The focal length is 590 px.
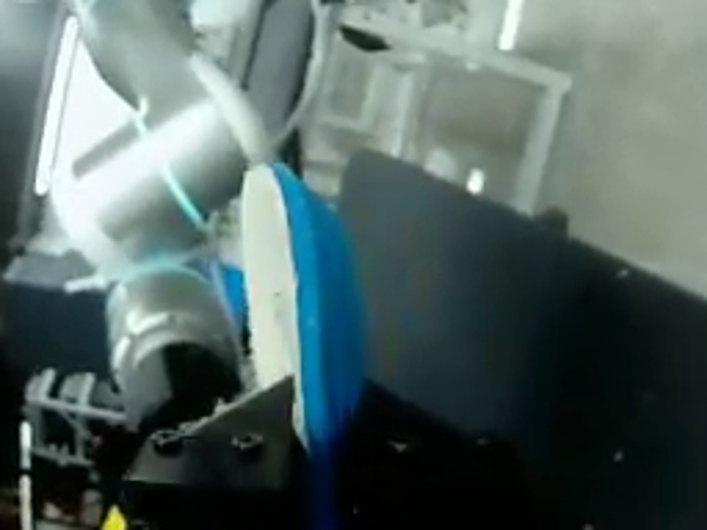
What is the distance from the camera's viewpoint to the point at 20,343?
1.799 meters

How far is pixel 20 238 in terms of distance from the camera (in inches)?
190.76

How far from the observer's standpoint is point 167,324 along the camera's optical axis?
410 mm

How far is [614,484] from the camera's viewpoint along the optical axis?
24.5 cm

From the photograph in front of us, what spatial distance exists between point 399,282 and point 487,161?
4.372ft

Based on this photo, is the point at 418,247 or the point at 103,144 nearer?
the point at 103,144

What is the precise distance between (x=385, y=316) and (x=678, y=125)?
90.3cm

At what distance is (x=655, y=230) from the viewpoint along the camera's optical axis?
112.6 centimetres

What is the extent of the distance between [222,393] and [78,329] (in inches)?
65.56

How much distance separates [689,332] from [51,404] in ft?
14.165

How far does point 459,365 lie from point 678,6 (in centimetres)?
111.9

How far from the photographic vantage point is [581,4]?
1412mm

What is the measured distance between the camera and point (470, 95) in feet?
6.265

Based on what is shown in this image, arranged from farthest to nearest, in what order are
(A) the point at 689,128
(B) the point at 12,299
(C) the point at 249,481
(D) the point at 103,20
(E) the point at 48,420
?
(E) the point at 48,420 → (B) the point at 12,299 → (A) the point at 689,128 → (D) the point at 103,20 → (C) the point at 249,481

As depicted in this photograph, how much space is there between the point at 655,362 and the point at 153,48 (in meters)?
0.414

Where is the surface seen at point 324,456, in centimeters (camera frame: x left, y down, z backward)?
(0.5, 3.3, -9.6)

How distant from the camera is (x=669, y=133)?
3.604 feet

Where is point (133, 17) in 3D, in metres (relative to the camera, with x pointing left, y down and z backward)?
(0.187, -0.206, -0.438)

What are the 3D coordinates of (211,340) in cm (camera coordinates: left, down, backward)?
(10.3, 5.7, -42.0)

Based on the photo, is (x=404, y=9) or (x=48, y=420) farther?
(x=48, y=420)

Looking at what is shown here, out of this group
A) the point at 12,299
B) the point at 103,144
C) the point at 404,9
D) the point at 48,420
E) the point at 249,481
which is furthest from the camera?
the point at 48,420

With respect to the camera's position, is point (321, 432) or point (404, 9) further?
point (404, 9)

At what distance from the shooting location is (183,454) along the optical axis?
8.7cm
